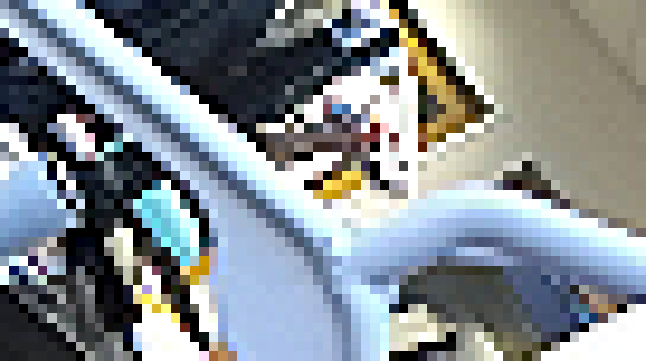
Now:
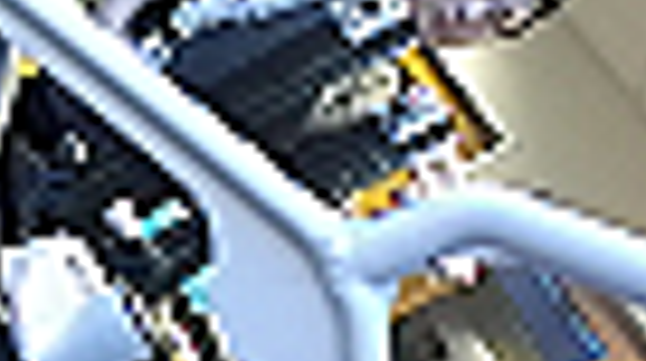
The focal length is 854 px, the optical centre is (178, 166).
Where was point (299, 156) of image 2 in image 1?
[251, 75]
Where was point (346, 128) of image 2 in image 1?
[297, 44]
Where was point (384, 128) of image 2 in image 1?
[336, 39]
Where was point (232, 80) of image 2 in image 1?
out of view
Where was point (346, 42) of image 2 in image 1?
out of view
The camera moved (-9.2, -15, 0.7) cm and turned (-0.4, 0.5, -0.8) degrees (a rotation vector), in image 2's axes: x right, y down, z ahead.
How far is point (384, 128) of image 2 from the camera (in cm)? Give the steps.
Match in image 1: (336, 39)
Lens distortion: small
Corrected for the turn = (336, 39) rotated by (0.4, -0.5, 0.8) degrees = (330, 35)
Parallax in y = 35 - 128 = -93 px
Pixels from centre = 35 - 166 = -131 px
Depth = (focal length * move down - pixels from centre * move ahead) / parallax = (854 * (-15) - (-131) * 0.7) / (-93) = (-12810 - (-91.7)) / (-93) = -12718.3 / (-93) = 136.8 cm
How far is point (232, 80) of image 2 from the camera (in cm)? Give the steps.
Match in image 1: out of view, so can't triangulate
Estimated depth: about 128.4 cm
